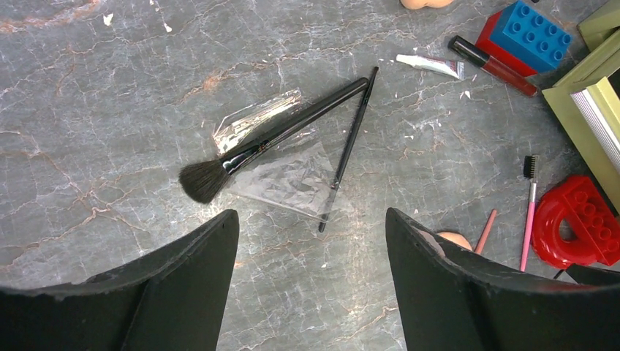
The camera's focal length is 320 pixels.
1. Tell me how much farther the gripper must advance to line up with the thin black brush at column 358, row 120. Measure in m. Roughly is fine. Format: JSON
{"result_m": 0.15}
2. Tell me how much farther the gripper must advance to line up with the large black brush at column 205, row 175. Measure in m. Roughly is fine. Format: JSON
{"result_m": 0.09}
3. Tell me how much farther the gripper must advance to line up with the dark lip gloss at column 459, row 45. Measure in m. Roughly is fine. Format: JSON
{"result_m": 0.20}
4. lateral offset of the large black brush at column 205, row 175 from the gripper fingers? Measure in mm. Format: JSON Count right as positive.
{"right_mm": -91}
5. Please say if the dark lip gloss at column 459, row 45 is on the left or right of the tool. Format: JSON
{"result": "right"}
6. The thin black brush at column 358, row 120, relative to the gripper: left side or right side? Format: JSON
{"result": "right"}
